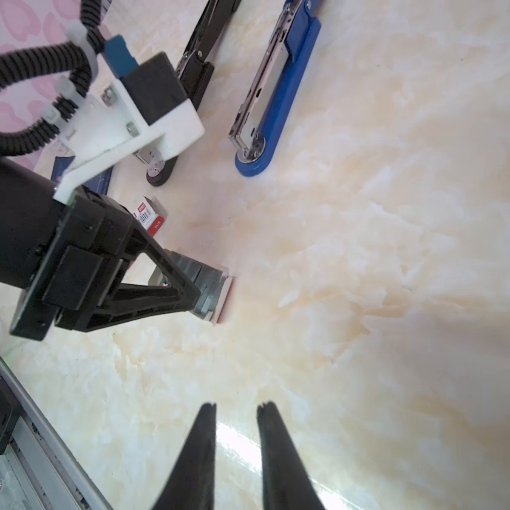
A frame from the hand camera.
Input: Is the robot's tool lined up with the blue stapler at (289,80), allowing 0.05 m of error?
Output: no
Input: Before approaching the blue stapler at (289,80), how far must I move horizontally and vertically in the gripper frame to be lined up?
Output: right 5.2 cm; up 10.4 cm
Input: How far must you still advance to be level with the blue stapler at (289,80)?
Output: ~23.5 cm
